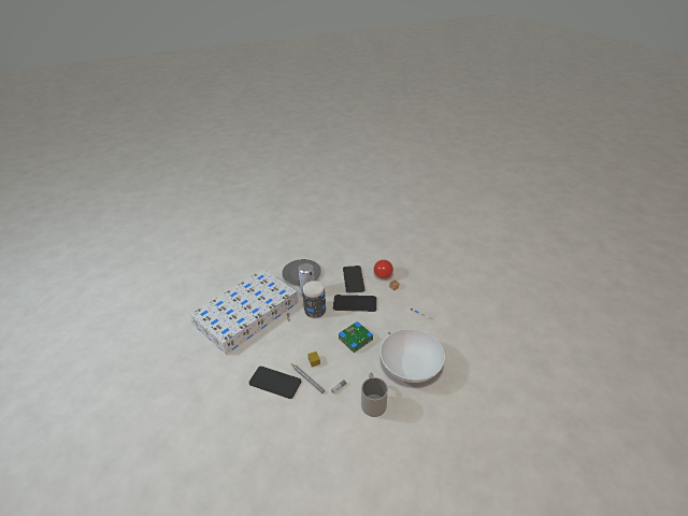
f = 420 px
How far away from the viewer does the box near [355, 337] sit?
In this image, the depth of the box near [355, 337] is roughly 1.38 m.
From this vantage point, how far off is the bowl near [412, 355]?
The camera's distance to the bowl near [412, 355] comes out to 1.35 m.
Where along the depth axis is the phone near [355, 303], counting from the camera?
In this image, the depth of the phone near [355, 303] is roughly 1.53 m.
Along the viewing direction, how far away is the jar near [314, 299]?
The jar near [314, 299] appears at a camera distance of 1.43 m.
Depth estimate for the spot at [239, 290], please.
The range from the camera to the spot at [239, 290] is 1.52 m.
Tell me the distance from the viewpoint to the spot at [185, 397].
The spot at [185, 397] appears at a camera distance of 1.25 m.
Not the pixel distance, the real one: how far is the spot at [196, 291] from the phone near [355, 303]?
distance from the spot at [196, 291] to the phone near [355, 303] is roughly 0.61 m
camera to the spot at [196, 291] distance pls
The distance between the lens and the spot at [196, 291] is 1.61 m.
